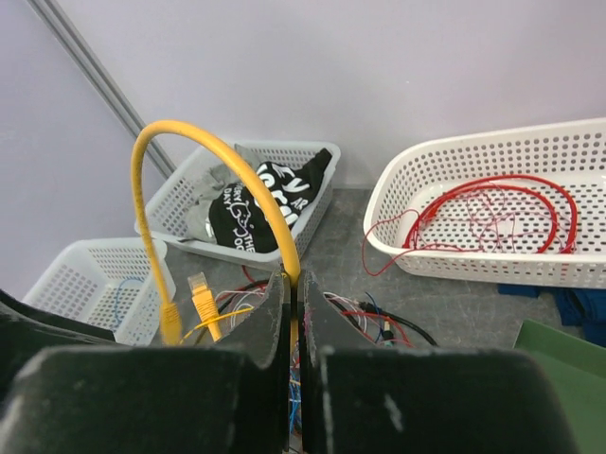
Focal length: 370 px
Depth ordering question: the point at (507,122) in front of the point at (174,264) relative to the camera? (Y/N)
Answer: Y.
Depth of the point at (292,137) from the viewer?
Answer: 720 mm.
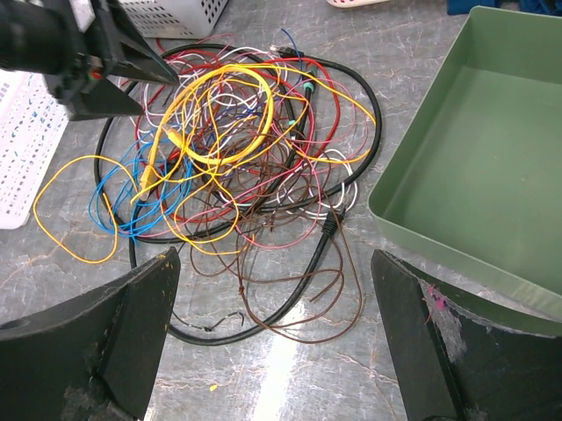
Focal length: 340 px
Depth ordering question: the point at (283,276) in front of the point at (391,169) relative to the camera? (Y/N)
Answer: N.
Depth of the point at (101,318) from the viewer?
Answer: 84 mm.
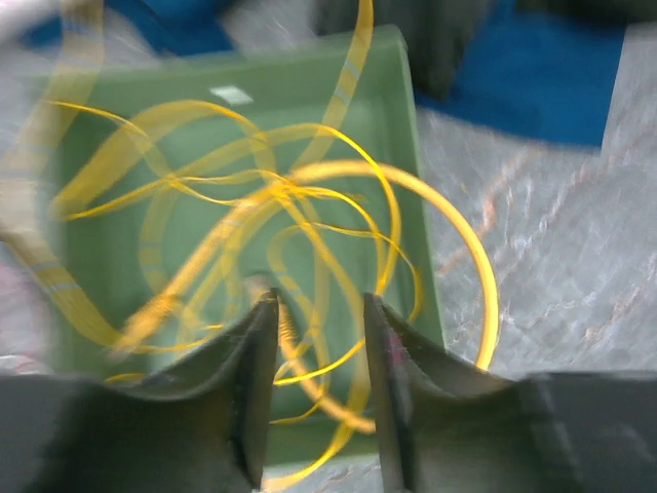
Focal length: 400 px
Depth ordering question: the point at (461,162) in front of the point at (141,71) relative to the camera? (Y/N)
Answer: N.
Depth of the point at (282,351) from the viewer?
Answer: 237 mm.
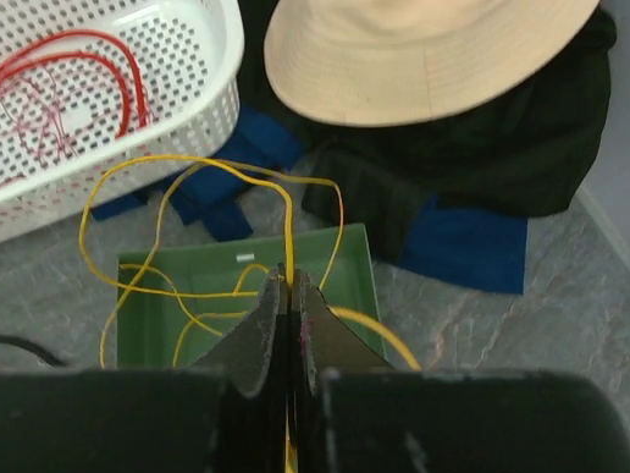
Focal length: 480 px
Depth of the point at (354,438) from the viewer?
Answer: 32 mm.
